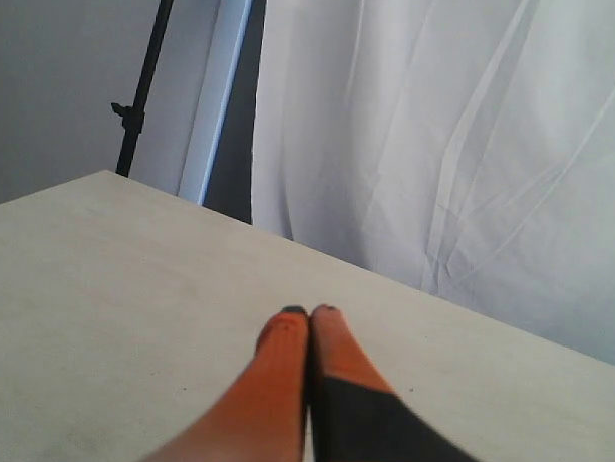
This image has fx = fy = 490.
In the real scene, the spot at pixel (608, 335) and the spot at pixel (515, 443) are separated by eighteen inches, point to point.
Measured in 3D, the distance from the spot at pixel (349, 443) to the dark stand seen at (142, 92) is thirty-four inches.
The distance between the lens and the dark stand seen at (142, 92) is thirty-three inches.
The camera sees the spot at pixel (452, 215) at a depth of thirty-two inches.
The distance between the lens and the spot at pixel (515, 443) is nineteen inches.
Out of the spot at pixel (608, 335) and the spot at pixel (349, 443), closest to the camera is the spot at pixel (349, 443).
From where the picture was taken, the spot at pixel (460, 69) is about twenty-eight inches away.
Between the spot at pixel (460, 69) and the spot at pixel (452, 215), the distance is nine inches.
